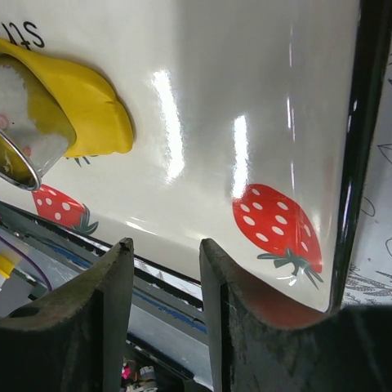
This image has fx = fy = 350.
Q1. would 3.7 inches of forward travel leave the gripper short of the dough near [81, 98]
a: No b: Yes
A1. a

Q2. Does the end effector have to travel left to line up with the dough near [81, 98]?
a: No b: Yes
A2. b

